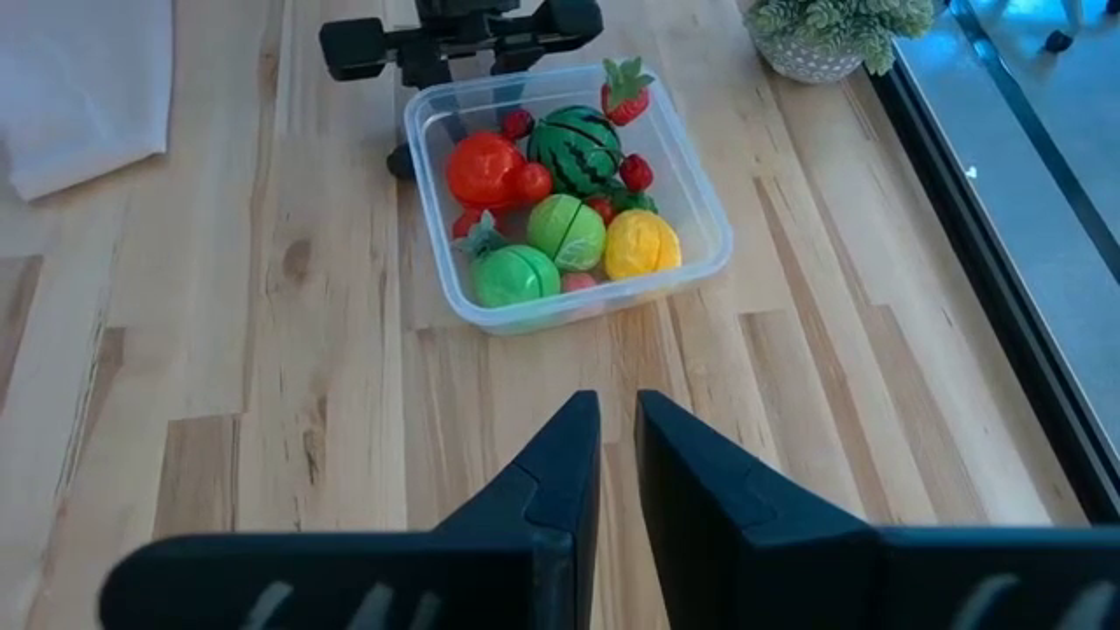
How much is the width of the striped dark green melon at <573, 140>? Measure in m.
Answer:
0.053 m
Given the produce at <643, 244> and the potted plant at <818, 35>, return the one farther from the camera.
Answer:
the potted plant
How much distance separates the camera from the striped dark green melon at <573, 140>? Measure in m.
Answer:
0.379 m
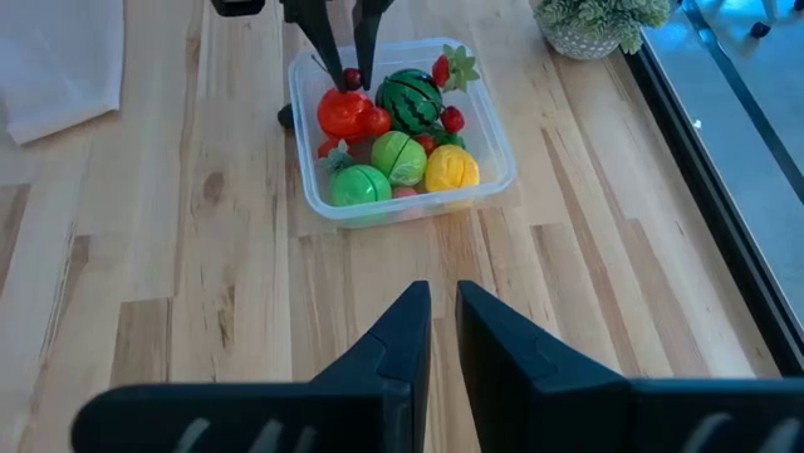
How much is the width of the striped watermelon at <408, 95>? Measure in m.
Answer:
0.052 m
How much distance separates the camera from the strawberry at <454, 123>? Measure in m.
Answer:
0.400 m
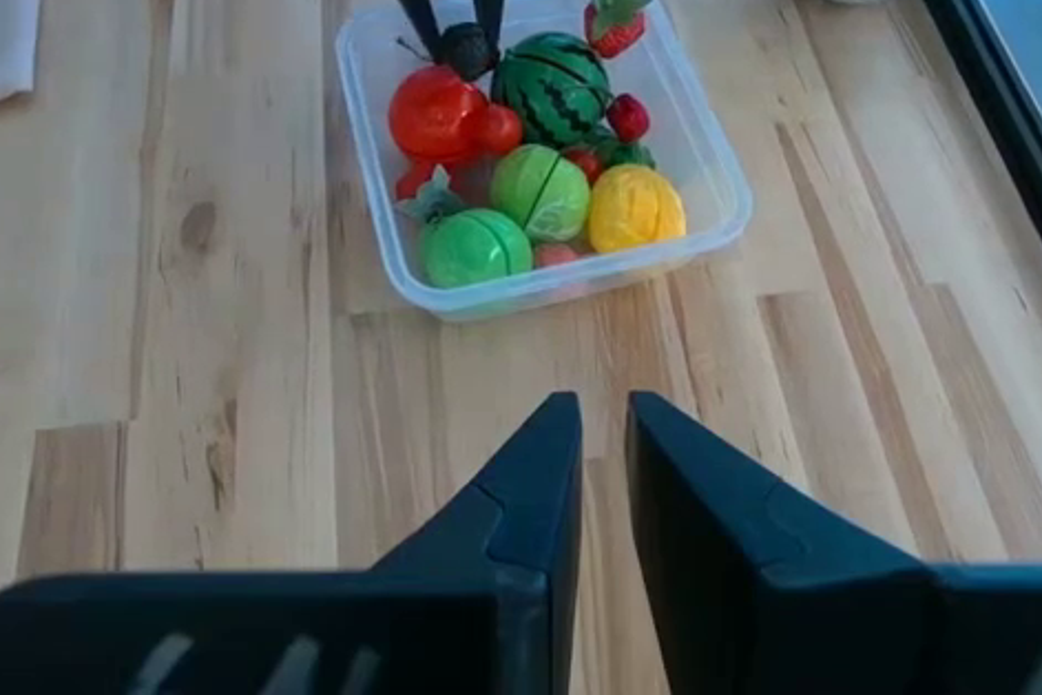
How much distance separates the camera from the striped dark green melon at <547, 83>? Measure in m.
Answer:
0.377 m
